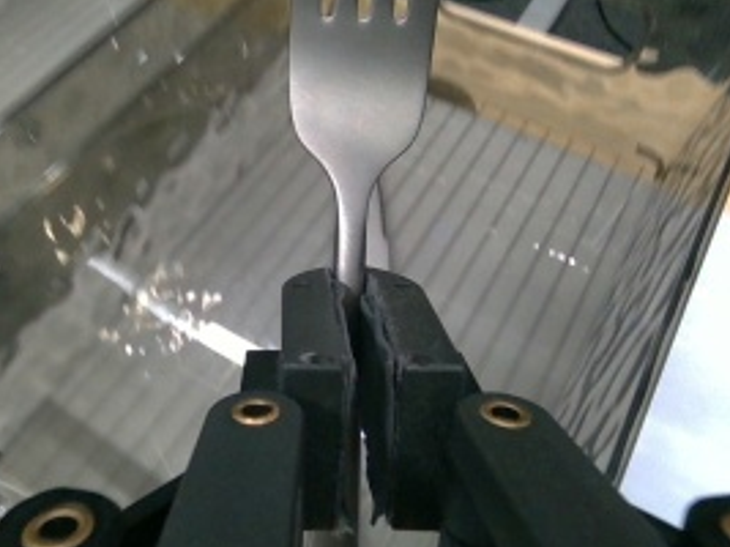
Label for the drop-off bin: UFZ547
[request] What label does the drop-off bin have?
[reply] It's UFZ547.
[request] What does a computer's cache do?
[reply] It keeps frequently used data close at hand so it can be accessed faster.
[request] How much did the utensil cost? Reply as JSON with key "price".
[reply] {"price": "can't tell from the photo"}
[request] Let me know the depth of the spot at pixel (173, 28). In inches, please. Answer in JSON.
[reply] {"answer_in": 7.9}
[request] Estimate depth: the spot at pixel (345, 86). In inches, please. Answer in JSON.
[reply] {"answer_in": 3.3}
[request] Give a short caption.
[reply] A black gripper holds a metal fork above a ridged grey surface.
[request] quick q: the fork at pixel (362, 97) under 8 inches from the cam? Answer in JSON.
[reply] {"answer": true}
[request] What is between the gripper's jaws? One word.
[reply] Fork
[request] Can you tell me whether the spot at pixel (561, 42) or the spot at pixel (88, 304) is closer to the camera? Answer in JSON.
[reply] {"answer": "spot at pixel (88, 304)"}
